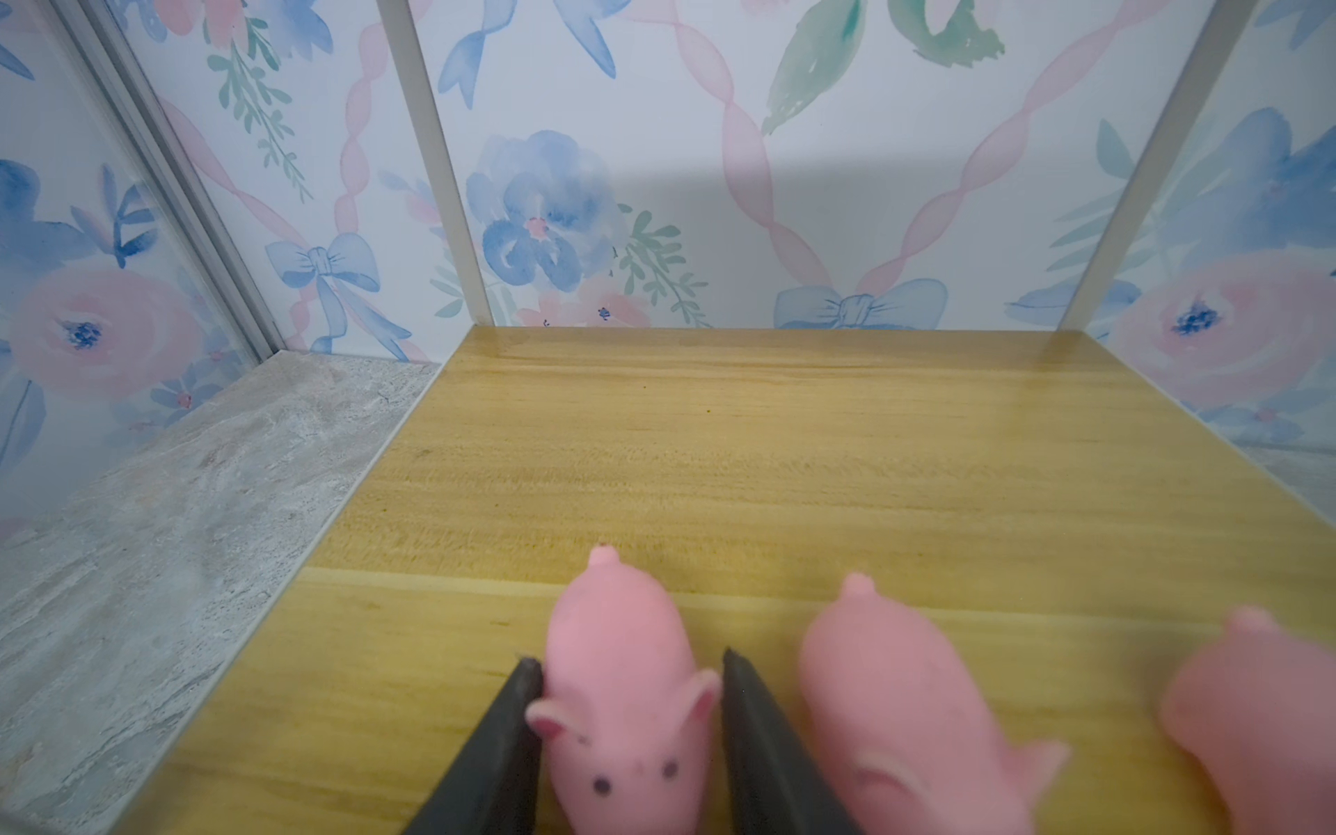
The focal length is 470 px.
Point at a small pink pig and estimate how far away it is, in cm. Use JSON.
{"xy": [619, 717], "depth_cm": 7.7}
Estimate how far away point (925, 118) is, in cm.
34.2
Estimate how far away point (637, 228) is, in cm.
43.2
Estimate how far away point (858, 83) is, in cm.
34.0
